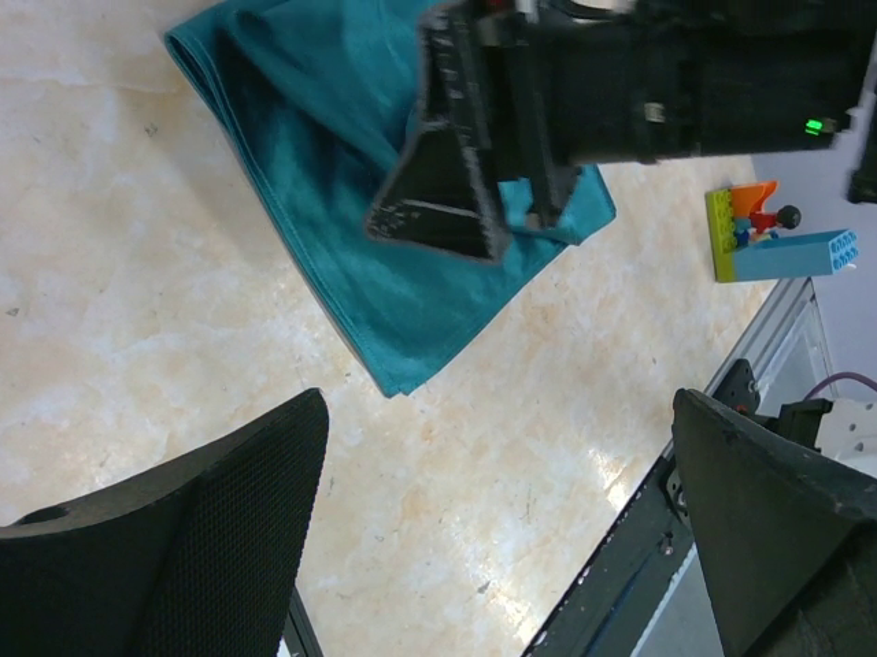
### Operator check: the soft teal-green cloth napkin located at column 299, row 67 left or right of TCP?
left

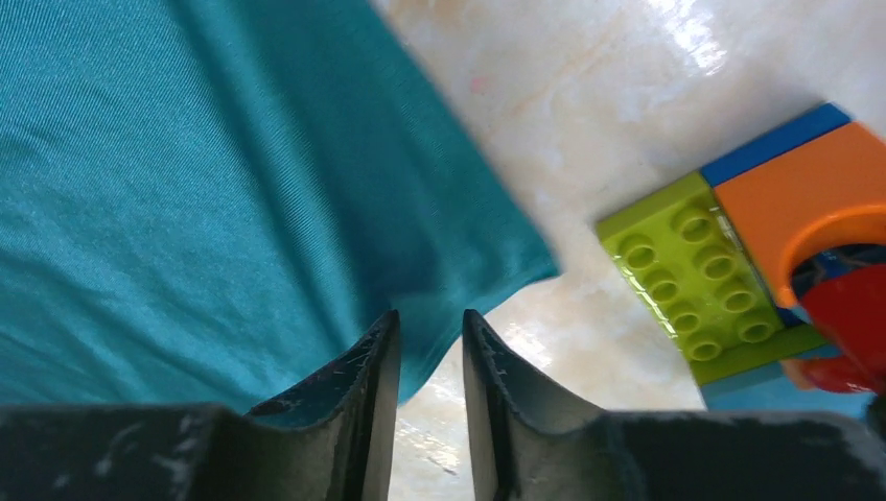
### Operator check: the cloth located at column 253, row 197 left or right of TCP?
left

